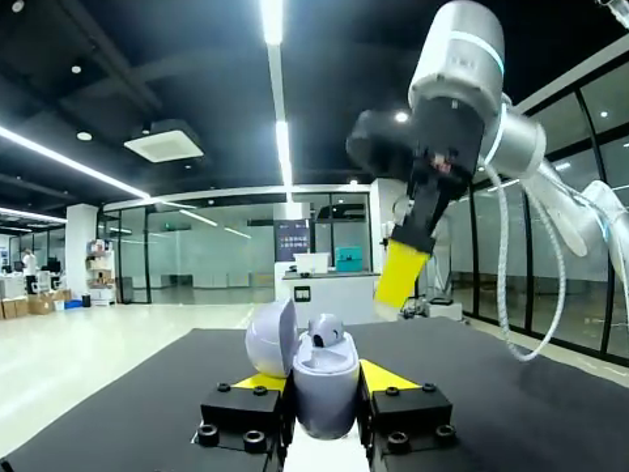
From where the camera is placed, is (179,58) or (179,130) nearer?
(179,58)

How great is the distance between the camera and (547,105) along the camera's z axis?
1706 millimetres

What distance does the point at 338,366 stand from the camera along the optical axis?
9.0 cm

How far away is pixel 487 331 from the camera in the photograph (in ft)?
7.945

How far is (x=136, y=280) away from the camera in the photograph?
15.571ft

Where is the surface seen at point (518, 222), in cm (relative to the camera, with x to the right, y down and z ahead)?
(225.3, -19.7, 245.6)

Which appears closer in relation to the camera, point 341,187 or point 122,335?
point 122,335

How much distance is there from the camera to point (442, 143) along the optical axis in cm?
19.4

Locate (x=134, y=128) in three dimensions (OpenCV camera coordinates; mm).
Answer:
(-2523, -1537, 3032)

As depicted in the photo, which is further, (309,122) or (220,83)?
(309,122)

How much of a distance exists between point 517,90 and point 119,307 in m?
7.039

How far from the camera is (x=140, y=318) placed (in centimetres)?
356.4

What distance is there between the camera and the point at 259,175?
5155mm

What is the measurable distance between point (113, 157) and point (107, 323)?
103.86 inches

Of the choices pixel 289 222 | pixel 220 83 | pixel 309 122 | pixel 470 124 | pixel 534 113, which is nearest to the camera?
pixel 470 124

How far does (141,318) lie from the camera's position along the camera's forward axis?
3.556m

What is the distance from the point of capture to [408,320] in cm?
66.8

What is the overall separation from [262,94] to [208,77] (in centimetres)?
67.9

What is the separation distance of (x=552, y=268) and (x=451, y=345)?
255.9 centimetres

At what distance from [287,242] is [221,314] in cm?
152.7

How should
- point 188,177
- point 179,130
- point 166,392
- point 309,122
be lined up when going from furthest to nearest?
1. point 188,177
2. point 309,122
3. point 179,130
4. point 166,392

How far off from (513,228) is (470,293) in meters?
1.193

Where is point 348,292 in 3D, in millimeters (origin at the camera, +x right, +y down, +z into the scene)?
(319, 531, 2557)
